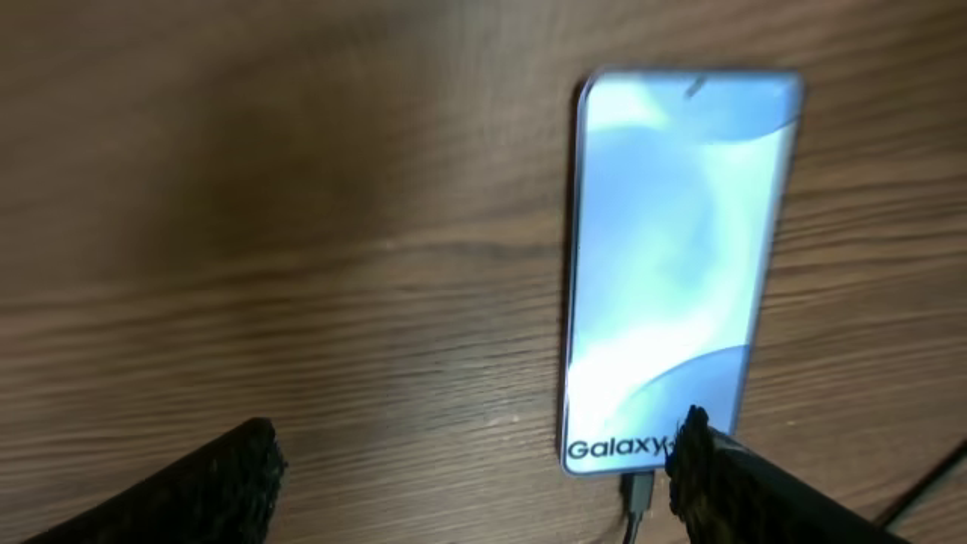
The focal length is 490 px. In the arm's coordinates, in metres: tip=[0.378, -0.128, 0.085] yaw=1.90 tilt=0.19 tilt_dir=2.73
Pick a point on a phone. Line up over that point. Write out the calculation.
Phone: at (686, 133)
Going straight down, the gripper lands at: (451, 292)
Error right in the picture ≈ 0.077 m
Error up in the picture ≈ 0.055 m
Picture right, in the arm's axes = (cos(yaw), sin(yaw)) = (cos(1.90), sin(1.90)) = (-0.323, 0.946)
Picture up, in the arm's axes = (-sin(yaw), cos(yaw)) = (-0.946, -0.323)
Move = error right · picture right + error up · picture up = 0.077 · (-0.323, 0.946) + 0.055 · (-0.946, -0.323) = (-0.077, 0.055) m
Goal = tip + move = (0.378, -0.128) + (-0.077, 0.055) = (0.301, -0.073) m
Length of the move = √((-0.077)² + 0.055²) = 0.095 m
Lined up before moving (within 0.02 m)? 0.095 ≥ 0.02, so no
